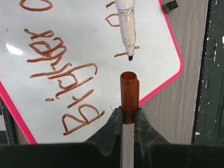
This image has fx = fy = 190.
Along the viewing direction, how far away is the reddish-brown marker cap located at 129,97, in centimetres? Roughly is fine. 13 centimetres
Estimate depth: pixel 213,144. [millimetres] 386 millimetres
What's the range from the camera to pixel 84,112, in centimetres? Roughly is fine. 23 centimetres
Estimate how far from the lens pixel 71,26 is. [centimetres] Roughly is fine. 23 centimetres
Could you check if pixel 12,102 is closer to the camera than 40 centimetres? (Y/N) Y
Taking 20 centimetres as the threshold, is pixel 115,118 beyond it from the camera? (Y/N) N
